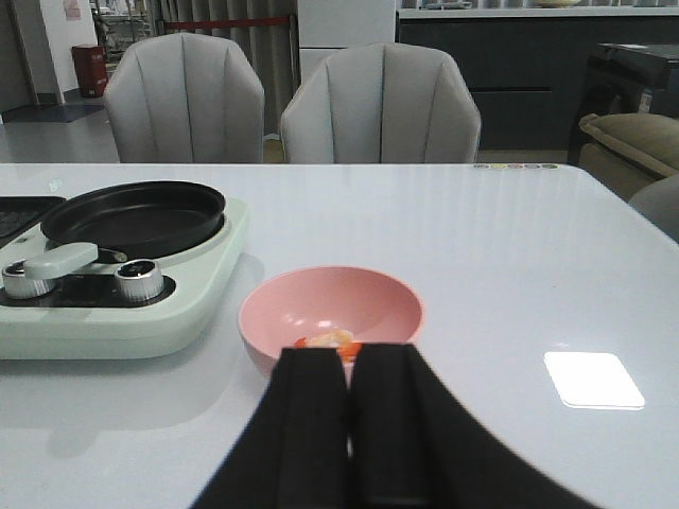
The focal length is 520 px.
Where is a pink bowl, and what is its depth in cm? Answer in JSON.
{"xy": [329, 308], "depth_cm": 42.3}
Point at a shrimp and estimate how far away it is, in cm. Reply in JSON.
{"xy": [332, 339], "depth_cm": 39.7}
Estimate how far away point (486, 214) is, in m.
0.686
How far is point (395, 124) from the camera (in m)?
1.326
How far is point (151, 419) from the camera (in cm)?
35.7
